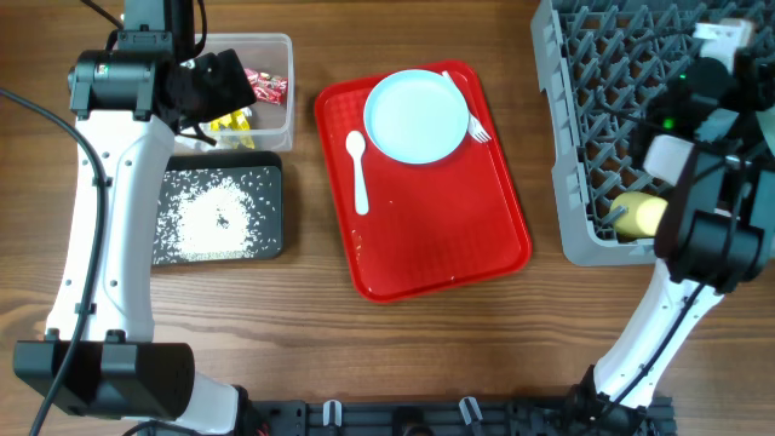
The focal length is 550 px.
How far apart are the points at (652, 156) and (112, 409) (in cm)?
69.5
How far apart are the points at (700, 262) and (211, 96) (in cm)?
55.2
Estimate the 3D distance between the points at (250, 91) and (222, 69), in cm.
4.1
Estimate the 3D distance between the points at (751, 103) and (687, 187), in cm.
33.1
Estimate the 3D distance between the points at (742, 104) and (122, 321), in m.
0.835
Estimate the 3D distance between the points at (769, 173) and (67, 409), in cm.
68.4
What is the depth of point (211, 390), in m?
0.615
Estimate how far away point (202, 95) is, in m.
0.577
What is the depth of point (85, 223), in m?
0.416
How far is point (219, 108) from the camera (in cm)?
63.1
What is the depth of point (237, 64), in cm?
65.2
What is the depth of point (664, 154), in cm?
71.9
